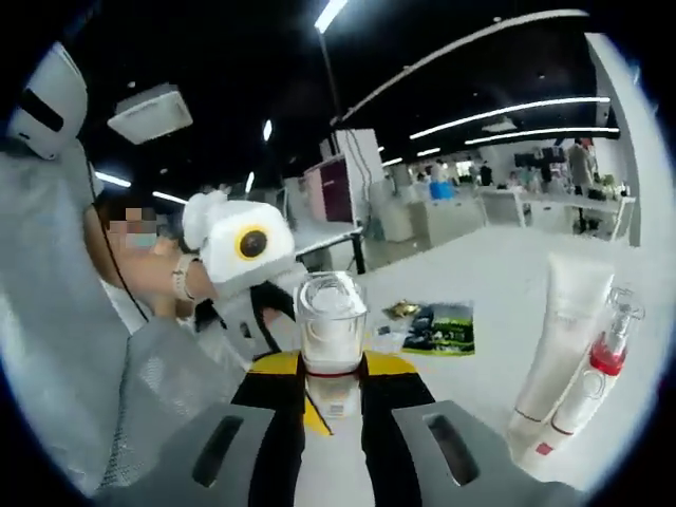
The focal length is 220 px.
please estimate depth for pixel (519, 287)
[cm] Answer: I'd say 37.4 centimeters.
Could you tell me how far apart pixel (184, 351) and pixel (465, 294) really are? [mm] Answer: Straight line: 526 millimeters.
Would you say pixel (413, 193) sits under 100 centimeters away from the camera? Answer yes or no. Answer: No
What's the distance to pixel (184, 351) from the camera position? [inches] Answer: Around 8.8 inches.
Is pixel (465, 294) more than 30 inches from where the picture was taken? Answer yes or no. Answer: No
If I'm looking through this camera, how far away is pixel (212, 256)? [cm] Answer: 14.3 centimeters or so.
